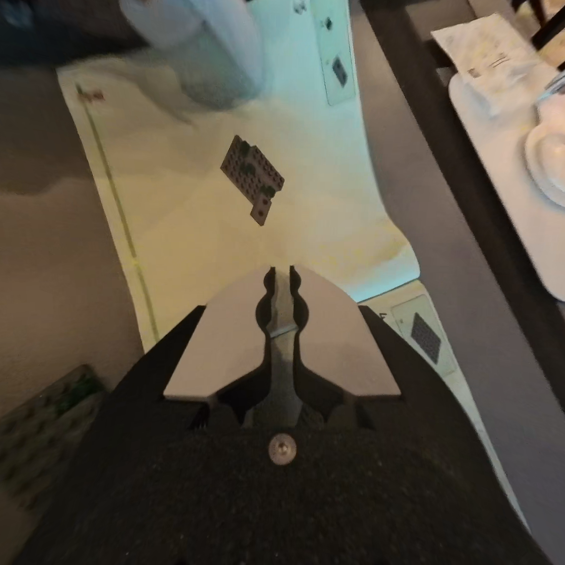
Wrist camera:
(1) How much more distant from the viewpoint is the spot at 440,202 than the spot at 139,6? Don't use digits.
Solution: seventy-one millimetres
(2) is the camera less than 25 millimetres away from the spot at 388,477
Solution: nope
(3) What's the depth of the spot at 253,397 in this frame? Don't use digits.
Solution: seventy-two millimetres
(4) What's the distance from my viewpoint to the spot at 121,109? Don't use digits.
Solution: one hundred fifty millimetres
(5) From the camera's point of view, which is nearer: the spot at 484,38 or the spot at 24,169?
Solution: the spot at 24,169
